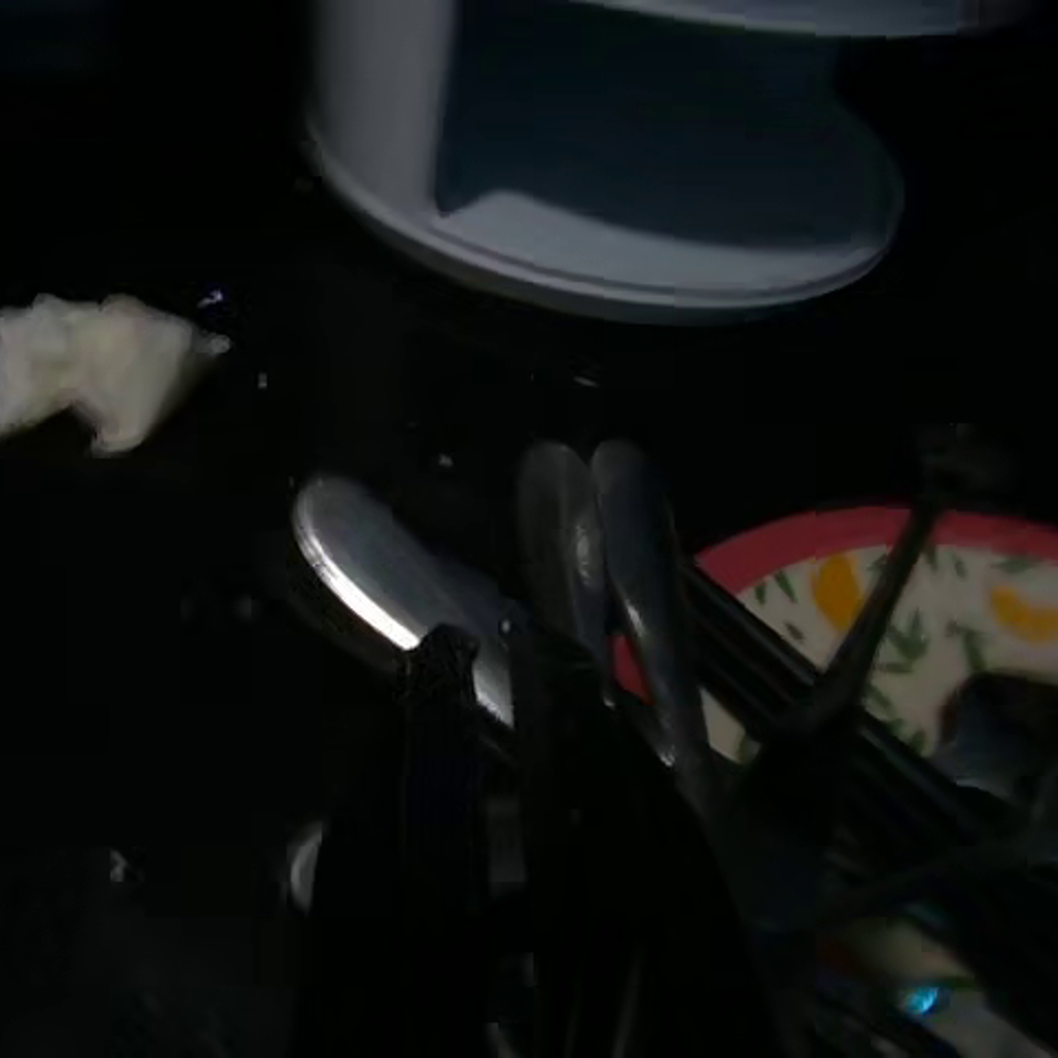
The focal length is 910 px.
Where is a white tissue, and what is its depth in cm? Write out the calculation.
Pixel: (115, 362)
Edge pixels: (92, 427), (108, 298)
Span in the image = sqrt((108 - 92)^2 + (427 - 298)^2) = 130 px
Physical span: about 3.8 cm
Depth = focal length * physical span / span in the image = 910 * 3.8 / 130 = 26.6 cm
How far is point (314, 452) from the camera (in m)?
0.258
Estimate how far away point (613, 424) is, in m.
0.276
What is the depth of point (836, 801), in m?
0.158
